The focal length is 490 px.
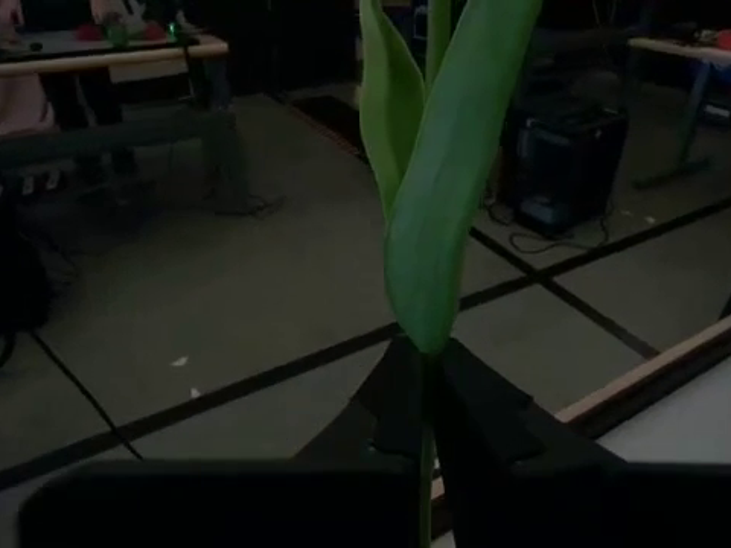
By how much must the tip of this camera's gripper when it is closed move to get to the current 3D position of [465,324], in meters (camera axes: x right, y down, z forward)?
(0.365, 0.174, 1.754)

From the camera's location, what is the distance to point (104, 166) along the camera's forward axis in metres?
2.929

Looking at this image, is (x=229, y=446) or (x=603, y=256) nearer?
(x=229, y=446)

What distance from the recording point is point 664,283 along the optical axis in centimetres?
205.0

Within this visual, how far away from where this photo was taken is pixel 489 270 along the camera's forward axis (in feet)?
7.125

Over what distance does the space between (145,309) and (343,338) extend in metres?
0.807

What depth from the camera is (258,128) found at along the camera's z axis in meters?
3.802

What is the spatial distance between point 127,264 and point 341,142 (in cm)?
180.9

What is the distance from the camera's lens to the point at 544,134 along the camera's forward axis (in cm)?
226.0

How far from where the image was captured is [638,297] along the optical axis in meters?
1.972

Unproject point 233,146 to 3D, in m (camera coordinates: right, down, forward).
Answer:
(-0.667, -0.645, 2.533)

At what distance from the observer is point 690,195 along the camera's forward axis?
2.746 meters

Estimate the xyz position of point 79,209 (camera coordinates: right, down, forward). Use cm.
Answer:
(-153.5, -34.8, 270.6)

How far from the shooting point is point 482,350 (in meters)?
1.747

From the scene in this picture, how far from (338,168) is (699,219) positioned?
6.777 feet

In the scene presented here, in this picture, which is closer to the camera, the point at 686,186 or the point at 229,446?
the point at 229,446

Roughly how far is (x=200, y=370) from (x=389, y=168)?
170.3 centimetres

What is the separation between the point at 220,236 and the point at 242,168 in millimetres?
416

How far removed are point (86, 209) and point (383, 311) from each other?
71.73 inches

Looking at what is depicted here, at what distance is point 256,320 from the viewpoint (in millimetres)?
1897

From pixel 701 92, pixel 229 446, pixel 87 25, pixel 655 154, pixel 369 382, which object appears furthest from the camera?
pixel 655 154

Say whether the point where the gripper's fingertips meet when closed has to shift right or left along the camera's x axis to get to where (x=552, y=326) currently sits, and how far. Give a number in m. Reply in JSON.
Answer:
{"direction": "right", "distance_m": 0.695}

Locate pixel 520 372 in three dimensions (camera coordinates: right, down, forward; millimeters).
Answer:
(527, 335, 1656)

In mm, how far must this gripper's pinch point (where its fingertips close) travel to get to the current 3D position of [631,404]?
444

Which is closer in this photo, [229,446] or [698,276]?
[229,446]

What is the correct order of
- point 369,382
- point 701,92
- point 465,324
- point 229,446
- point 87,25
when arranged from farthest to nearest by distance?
point 701,92
point 87,25
point 465,324
point 229,446
point 369,382

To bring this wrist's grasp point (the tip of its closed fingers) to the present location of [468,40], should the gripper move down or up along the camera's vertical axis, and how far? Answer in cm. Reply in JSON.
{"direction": "up", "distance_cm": 6.0}
